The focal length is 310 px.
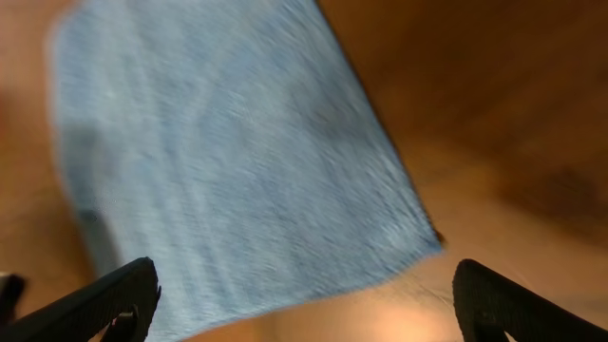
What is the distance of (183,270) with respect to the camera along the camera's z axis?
0.747ft

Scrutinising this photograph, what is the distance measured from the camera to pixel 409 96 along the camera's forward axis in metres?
0.138

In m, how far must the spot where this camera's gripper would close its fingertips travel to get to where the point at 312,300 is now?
0.085

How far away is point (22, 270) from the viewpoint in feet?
1.333

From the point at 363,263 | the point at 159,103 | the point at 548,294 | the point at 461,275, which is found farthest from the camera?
the point at 159,103

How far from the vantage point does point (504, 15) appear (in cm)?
11.8

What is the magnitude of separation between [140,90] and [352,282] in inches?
8.42

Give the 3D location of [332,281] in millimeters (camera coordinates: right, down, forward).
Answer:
(17, 59, 163)

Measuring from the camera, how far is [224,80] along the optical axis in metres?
0.196

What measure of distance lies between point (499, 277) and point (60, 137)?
1.303 ft

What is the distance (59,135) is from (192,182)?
8.45 inches

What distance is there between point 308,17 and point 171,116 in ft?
0.409

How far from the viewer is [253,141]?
0.612 feet

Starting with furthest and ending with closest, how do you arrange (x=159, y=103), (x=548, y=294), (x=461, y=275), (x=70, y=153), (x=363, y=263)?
(x=70, y=153) > (x=159, y=103) > (x=363, y=263) > (x=548, y=294) > (x=461, y=275)

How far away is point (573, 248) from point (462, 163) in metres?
0.048

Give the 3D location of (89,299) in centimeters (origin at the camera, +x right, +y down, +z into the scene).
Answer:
(-4.8, 2.9, 6.9)

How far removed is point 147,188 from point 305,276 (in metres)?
0.152

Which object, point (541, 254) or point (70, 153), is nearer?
point (541, 254)

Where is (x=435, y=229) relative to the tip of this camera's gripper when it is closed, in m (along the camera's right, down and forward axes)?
(0.059, -0.009, 0.040)

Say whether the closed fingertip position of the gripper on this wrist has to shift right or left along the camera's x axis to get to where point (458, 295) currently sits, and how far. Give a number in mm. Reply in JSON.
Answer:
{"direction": "right", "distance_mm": 46}

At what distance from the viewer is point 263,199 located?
0.607 ft

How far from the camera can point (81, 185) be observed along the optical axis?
0.306 meters

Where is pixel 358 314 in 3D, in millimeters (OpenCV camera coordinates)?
(29, 74, 157)

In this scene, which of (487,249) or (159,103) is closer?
(487,249)

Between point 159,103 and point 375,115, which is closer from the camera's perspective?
point 375,115

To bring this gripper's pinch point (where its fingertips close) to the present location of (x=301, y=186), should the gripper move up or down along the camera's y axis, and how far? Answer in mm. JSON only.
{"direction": "up", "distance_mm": 25}

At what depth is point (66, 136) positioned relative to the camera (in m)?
0.315
